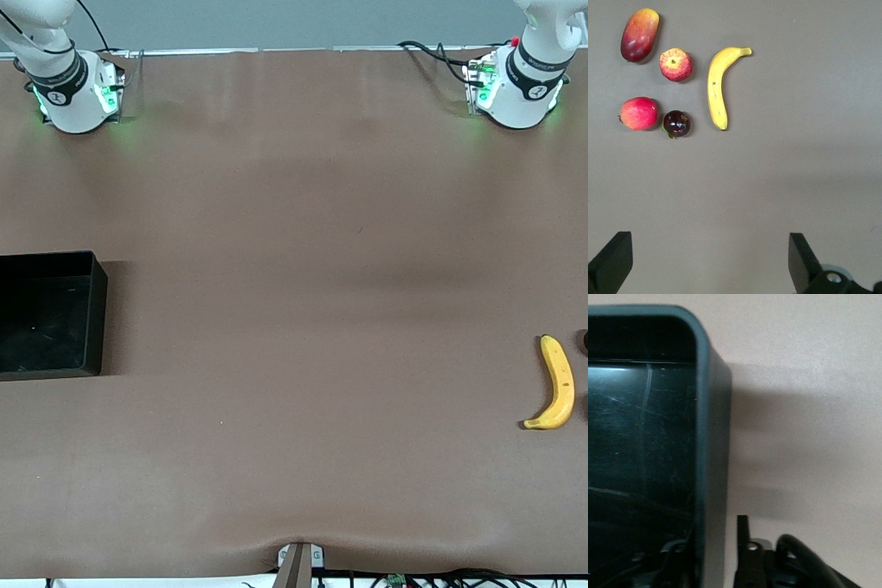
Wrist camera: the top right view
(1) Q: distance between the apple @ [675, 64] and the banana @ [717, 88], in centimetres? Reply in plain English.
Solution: The direct distance between the apple @ [675, 64] and the banana @ [717, 88] works out to 10.2 cm.
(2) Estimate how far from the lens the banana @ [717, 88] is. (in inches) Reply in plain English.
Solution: The estimated depth of the banana @ [717, 88] from the camera is 23.0 in.
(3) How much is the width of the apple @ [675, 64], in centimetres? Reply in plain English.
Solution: The apple @ [675, 64] is approximately 6.7 cm in width.
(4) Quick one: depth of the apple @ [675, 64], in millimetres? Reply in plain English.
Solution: Along the camera's viewing axis, the apple @ [675, 64] is 556 mm out.
